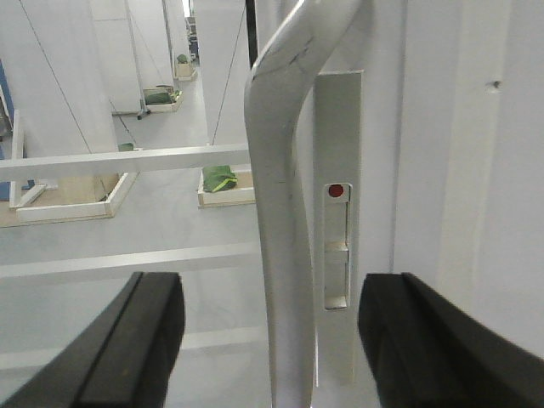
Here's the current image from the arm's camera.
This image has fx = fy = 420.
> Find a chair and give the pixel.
not found
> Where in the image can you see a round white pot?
not visible
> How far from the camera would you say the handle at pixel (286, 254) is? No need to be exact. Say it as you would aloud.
twenty centimetres
